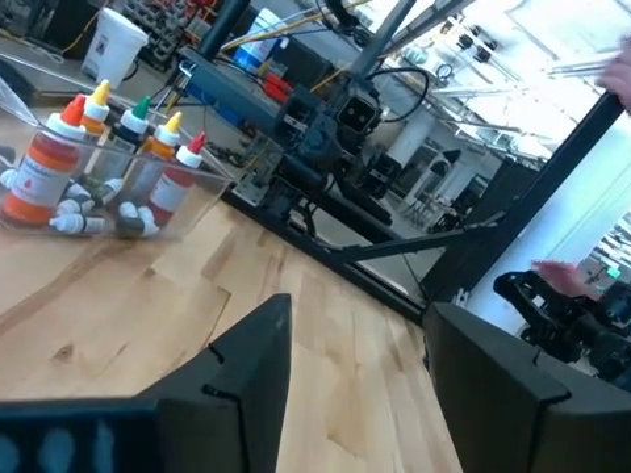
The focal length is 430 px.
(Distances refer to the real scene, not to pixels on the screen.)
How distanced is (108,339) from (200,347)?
0.210 feet

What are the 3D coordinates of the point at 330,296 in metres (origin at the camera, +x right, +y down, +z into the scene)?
(0.018, 0.069, 0.492)

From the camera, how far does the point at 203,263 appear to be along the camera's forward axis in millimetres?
397

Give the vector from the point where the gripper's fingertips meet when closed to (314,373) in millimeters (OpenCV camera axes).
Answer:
(-13, 97, 251)

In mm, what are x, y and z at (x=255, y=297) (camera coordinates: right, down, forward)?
(-56, 58, 402)

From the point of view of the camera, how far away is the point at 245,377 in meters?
0.064

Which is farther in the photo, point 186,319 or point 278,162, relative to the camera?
point 278,162

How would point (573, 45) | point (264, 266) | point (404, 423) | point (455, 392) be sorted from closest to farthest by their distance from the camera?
point (455, 392), point (404, 423), point (264, 266), point (573, 45)

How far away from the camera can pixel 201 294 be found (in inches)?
14.12

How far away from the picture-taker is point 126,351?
270 mm

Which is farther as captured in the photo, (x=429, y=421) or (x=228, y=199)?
(x=228, y=199)

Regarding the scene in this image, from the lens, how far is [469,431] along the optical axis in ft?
0.265

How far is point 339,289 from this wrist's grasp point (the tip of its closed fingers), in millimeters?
413

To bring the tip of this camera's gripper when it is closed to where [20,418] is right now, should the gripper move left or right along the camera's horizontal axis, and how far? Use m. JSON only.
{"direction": "left", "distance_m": 0.036}

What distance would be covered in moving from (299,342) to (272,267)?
0.358ft

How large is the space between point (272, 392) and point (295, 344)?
30.4 centimetres

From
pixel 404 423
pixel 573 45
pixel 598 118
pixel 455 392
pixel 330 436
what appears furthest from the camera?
pixel 573 45

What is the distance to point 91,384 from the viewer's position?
238mm

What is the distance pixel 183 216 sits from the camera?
1.260ft

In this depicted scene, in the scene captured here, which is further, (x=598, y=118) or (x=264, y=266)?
(x=598, y=118)

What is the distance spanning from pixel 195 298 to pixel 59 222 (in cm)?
11.3

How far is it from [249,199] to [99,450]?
565 mm

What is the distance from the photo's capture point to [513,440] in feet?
0.220

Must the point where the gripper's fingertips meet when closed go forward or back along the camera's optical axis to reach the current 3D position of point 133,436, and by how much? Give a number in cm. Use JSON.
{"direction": "back", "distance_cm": 7.4}

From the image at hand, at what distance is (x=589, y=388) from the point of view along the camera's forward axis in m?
0.062

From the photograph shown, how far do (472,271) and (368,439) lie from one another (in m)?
0.398

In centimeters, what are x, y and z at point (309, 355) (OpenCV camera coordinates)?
(-0.5, 10.6, 37.7)
